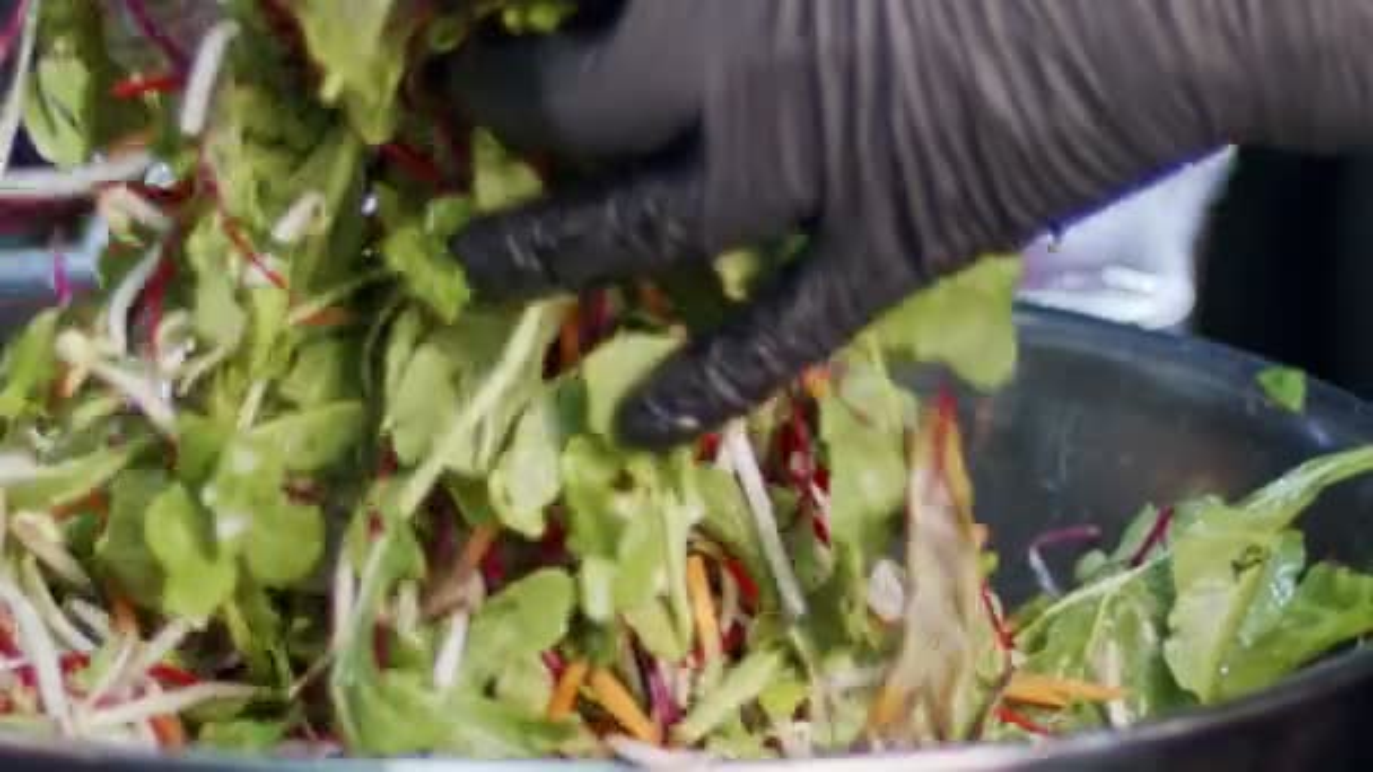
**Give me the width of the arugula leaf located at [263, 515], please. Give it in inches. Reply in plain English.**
Best guess: 1.0 inches.

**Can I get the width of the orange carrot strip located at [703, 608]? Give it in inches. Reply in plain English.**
0.2 inches or so.

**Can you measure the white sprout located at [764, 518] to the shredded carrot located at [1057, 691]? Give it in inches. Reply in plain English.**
4.4 inches

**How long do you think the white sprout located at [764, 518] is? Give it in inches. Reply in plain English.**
That's around 2.1 inches.

